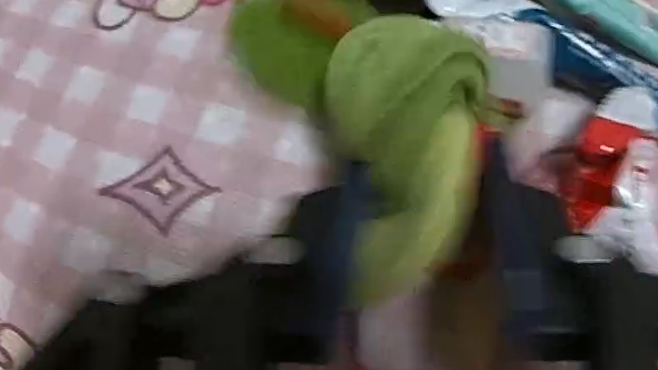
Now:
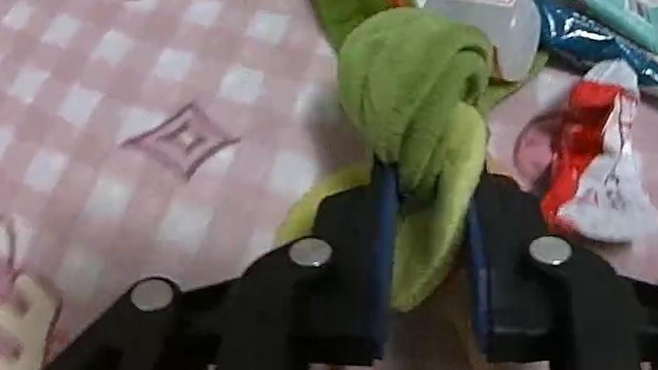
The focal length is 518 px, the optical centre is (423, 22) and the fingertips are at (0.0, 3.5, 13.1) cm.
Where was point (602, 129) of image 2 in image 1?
[614, 177]
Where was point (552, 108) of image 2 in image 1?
[564, 141]
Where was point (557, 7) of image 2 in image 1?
[564, 26]
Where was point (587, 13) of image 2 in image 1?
[596, 31]
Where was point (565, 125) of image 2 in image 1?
[576, 164]
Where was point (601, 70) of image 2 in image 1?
[615, 104]
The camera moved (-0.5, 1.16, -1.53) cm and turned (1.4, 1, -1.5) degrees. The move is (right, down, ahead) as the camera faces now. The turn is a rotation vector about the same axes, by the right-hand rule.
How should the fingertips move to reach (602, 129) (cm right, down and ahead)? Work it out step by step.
In image 1: (614, 177)
Lens distortion: noticeable, but triangulation still works here
With the camera's turn undone = (614, 177) rotated by (-1.4, -1, 1.5) degrees = (601, 195)
Shift in y = 195 - 129 = 66 px
Pixels from centre = 195 - 22 = 173 px
Depth = (focal length × move down - pixels from centre × move ahead) / shift = (518 × 1.16 - 173 × (-1.53)) / 66 = (600.88 - (-264.69)) / 66 = 865.57 / 66 = 13.1 cm
Right of the camera ≈ 4.8 cm
Down from the camera ≈ 2.9 cm
From the fingertips = (right, down, depth) - fingertips = (4.8, 2.9, 13.1) - (0.0, 3.5, 13.1) = (4.8, -0.6, 0.0) cm
Would the fingertips close on that exact spot? maybe
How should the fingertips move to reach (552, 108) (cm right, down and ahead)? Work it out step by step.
In image 1: (564, 141)
Lens distortion: small
With the camera's turn undone = (564, 141) rotated by (-1.4, -1, 1.5) degrees = (552, 157)
Shift in y = 157 - 108 = 49 px
Pixels from centre = 157 - 22 = 135 px
Depth = (focal length × move down - pixels from centre × move ahead) / shift = (518 × 1.16 - 135 × (-1.53)) / 49 = (600.88 - (-206.55)) / 49 = 807.43 / 49 = 16.5 cm
Right of the camera ≈ 4.3 cm
Down from the camera ≈ 2.8 cm
From the fingertips = (right, down, depth) - fingertips = (4.3, 2.8, 16.5) - (0.0, 3.5, 13.1) = (4.3, -0.7, 3.4) cm
Would the fingertips close on that exact spot? no
